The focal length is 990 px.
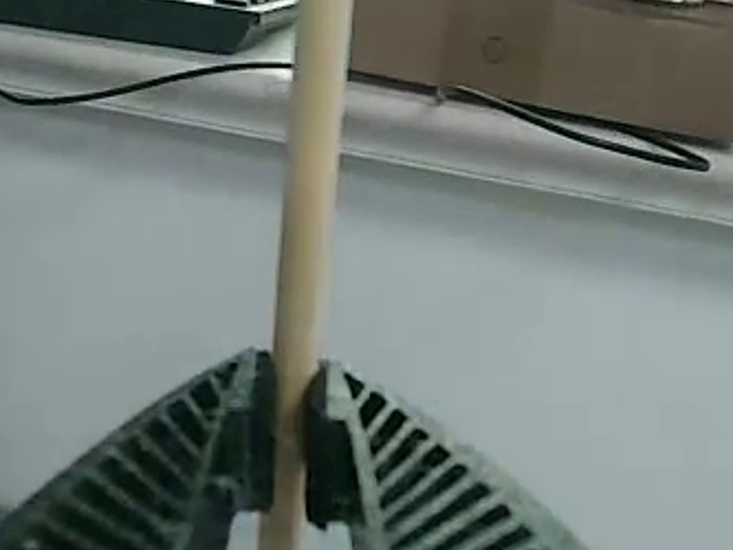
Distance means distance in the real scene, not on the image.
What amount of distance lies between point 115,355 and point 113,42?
17.2 centimetres

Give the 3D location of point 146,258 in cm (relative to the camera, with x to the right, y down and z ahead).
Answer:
(-11.0, -0.8, 49.8)

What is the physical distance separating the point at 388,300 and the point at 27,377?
21.4 cm

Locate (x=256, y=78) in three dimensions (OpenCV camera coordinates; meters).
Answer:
(-0.046, -0.082, 0.409)

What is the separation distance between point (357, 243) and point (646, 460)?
163 mm

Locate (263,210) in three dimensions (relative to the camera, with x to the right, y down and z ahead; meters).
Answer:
(-0.049, -0.031, 0.471)

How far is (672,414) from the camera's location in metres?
0.45

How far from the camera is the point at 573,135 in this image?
380 mm

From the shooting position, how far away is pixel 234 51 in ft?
1.39

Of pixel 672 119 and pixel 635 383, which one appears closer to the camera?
pixel 672 119

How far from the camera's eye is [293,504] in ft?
0.45

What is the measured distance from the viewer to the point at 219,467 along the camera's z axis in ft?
0.37

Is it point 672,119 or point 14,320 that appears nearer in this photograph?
point 672,119

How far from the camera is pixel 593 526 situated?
0.48 m

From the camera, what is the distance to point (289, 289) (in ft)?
0.41

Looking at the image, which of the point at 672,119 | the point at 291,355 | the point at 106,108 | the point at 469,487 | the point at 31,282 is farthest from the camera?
the point at 31,282

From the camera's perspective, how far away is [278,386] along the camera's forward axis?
13.1cm

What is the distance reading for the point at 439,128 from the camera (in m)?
0.39

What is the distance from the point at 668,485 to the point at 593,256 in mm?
113

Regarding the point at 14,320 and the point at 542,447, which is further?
the point at 14,320

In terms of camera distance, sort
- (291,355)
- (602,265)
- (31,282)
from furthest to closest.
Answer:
(31,282) → (602,265) → (291,355)

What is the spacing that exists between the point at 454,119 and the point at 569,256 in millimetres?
87

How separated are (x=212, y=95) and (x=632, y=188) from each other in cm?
17.8
